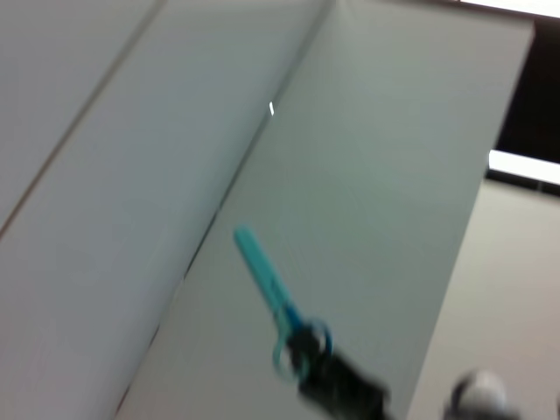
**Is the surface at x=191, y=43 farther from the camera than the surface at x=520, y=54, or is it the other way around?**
the surface at x=520, y=54

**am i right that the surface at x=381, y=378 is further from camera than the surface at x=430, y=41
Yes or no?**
no

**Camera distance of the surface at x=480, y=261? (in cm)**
214.3 centimeters

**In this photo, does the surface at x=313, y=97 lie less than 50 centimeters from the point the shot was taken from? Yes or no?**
no

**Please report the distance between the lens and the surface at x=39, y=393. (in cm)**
64.3 centimeters

